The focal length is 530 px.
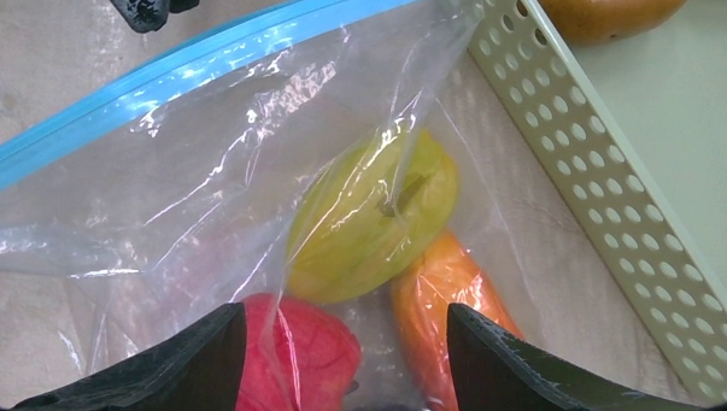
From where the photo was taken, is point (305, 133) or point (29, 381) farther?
point (29, 381)

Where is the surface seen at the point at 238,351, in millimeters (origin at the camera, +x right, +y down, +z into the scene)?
(-24, 28, 101)

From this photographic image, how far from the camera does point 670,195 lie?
29.9 centimetres

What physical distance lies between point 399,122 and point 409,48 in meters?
0.031

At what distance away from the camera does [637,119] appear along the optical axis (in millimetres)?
300

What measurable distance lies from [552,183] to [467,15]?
0.370ft

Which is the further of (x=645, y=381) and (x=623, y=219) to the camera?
(x=645, y=381)

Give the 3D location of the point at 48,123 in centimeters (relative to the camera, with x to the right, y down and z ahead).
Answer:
(-10.6, -2.8, 17.2)

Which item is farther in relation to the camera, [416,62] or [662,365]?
[662,365]

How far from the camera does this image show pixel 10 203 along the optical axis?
191 millimetres

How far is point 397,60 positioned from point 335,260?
8.8cm

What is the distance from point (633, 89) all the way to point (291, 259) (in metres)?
0.222

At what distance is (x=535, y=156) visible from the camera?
11.47 inches

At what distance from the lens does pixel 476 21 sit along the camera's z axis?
0.231m

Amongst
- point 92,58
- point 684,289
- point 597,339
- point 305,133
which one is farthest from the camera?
point 597,339

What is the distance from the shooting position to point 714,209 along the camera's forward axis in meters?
0.302

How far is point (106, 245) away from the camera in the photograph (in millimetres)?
249

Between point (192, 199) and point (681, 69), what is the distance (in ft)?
0.942

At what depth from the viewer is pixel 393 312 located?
24.4 centimetres

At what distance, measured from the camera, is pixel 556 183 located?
287mm

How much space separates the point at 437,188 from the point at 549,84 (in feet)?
0.230

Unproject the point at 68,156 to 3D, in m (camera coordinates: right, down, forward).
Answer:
(-0.101, -0.017, 0.174)

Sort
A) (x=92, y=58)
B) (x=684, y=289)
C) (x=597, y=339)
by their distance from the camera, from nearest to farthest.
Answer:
(x=684, y=289) < (x=92, y=58) < (x=597, y=339)
